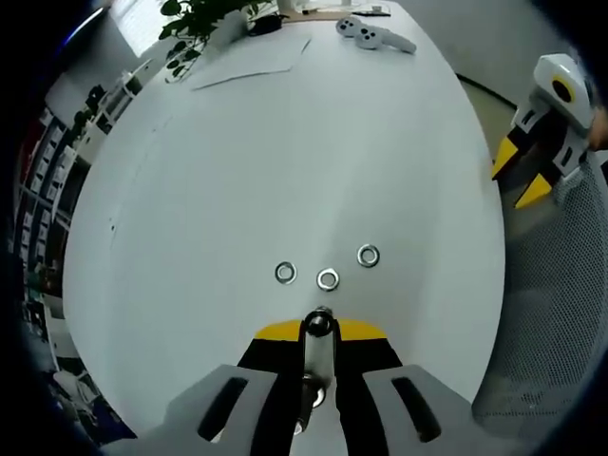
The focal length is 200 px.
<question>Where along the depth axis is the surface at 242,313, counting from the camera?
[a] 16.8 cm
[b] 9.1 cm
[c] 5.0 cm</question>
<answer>a</answer>
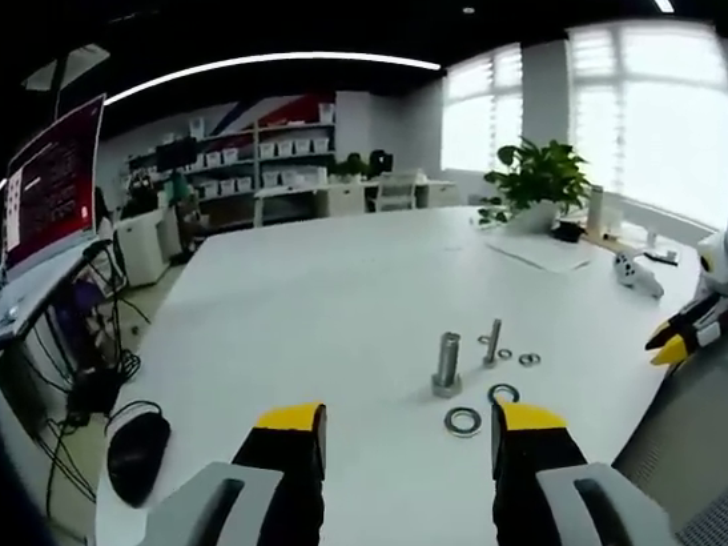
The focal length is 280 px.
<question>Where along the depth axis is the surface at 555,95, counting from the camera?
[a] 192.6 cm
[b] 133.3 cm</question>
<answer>a</answer>
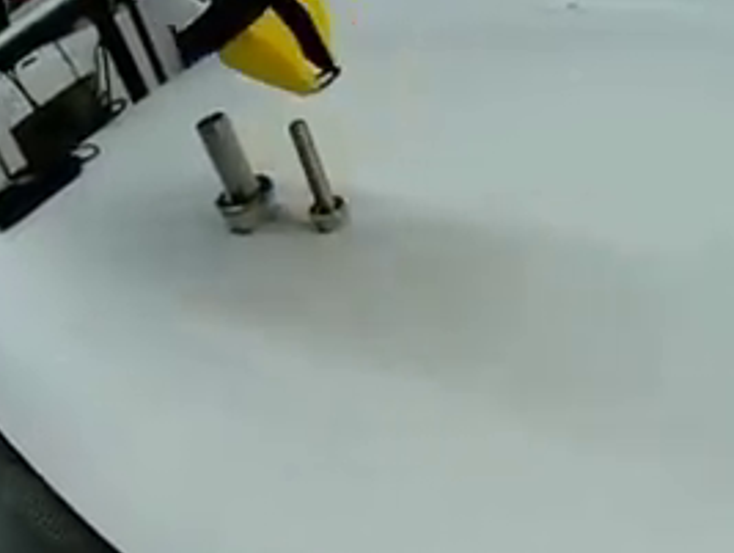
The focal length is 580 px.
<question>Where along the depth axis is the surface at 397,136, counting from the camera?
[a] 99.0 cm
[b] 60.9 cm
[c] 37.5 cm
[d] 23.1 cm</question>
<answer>c</answer>
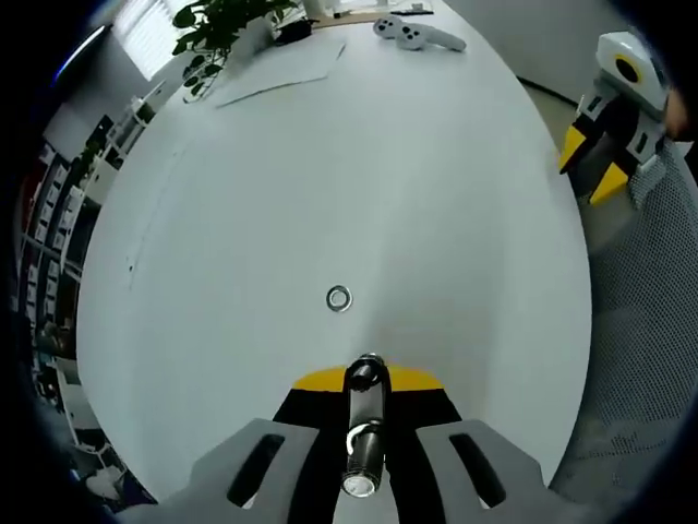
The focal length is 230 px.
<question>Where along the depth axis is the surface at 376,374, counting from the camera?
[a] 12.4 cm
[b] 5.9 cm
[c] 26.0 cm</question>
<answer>a</answer>
